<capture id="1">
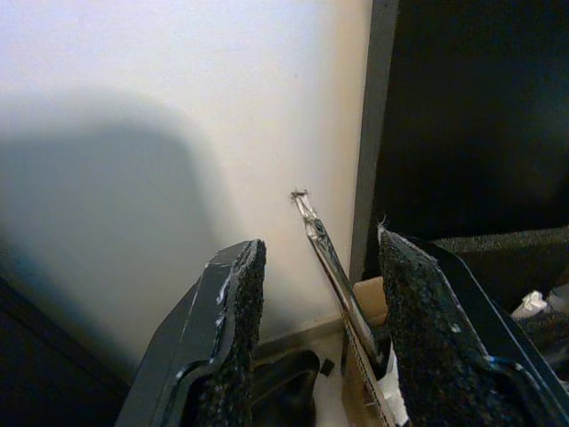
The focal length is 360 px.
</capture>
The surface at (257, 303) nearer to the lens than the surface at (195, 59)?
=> Yes
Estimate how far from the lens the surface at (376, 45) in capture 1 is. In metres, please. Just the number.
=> 0.284
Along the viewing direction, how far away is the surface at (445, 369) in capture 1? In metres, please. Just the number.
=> 0.068
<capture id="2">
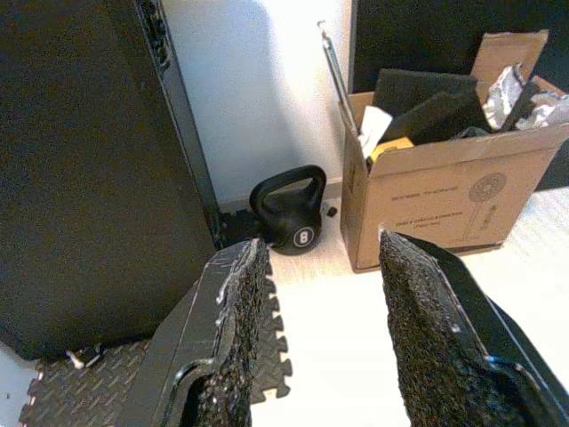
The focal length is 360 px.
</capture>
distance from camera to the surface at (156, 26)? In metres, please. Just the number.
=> 0.462
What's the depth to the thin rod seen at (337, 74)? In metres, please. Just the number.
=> 0.756
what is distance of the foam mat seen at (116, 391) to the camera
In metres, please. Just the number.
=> 0.748
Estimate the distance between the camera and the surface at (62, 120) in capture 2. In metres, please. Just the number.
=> 0.450
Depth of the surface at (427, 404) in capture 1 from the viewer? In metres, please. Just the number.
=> 0.075
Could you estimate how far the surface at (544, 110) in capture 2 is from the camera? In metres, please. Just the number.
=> 0.686
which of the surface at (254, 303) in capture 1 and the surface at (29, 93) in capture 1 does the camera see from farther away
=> surface at (29, 93) in capture 1
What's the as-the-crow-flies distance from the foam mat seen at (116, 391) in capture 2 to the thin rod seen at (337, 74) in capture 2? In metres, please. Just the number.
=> 0.805
